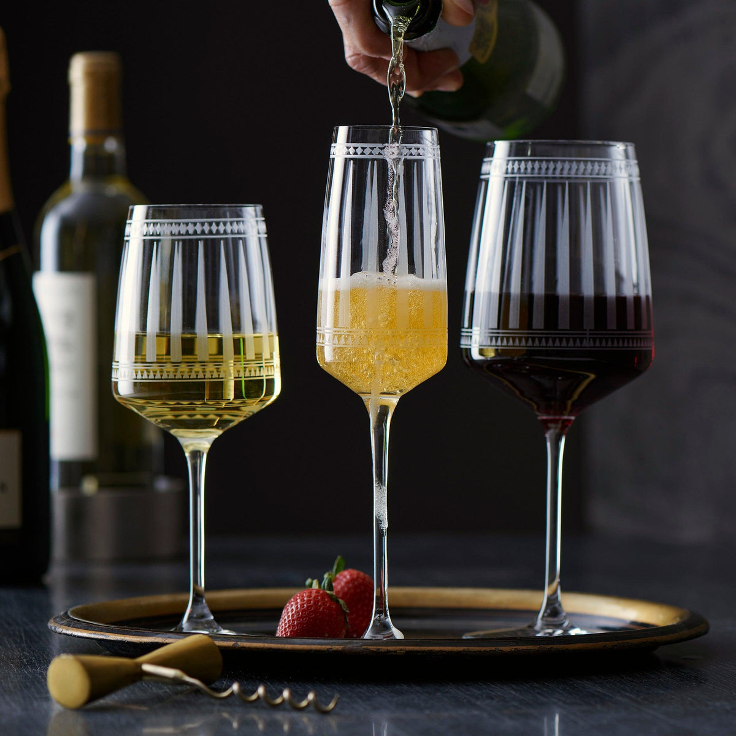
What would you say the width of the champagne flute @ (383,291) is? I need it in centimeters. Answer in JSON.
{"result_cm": 5.4}
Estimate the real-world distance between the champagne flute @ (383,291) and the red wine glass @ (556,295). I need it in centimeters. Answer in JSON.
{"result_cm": 8.1}
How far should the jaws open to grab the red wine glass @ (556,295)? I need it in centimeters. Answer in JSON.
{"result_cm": 8.0}
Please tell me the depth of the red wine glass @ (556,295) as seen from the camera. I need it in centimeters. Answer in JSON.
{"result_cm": 81.9}
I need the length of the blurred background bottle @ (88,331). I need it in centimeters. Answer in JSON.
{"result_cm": 33.4}
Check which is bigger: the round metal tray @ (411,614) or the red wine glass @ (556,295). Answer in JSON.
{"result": "round metal tray"}
